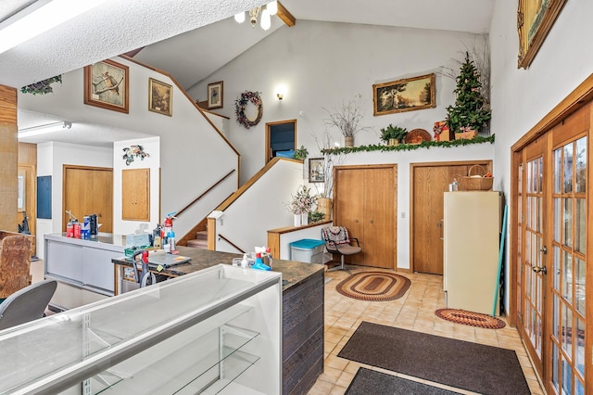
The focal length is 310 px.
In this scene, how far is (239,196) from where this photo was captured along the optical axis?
16.5ft

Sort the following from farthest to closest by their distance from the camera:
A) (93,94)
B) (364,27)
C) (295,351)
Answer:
(364,27)
(93,94)
(295,351)

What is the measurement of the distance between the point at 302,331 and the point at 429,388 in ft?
3.56

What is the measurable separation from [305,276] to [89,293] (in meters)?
3.00

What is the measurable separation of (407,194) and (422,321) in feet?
8.99

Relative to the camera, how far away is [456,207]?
148 inches

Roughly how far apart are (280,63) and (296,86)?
0.78m

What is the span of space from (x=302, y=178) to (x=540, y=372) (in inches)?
208

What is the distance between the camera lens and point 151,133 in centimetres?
526

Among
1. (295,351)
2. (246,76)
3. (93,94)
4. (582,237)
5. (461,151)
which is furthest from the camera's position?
(246,76)

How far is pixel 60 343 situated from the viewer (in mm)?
1048

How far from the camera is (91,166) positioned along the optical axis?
21.9 feet

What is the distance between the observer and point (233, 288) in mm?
1646

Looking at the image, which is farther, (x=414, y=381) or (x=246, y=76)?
(x=246, y=76)

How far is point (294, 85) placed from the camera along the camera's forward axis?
7371 mm

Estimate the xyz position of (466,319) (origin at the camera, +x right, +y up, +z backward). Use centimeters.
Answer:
(195, -140, -355)

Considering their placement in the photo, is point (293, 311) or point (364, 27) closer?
point (293, 311)

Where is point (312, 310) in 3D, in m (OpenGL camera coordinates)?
(0.12, -0.82, -2.26)

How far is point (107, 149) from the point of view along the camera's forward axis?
273 inches

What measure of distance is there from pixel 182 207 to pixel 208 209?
0.71 metres

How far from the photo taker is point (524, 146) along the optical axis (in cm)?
288

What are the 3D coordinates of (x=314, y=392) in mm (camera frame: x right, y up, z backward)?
(131, -1417, -2254)
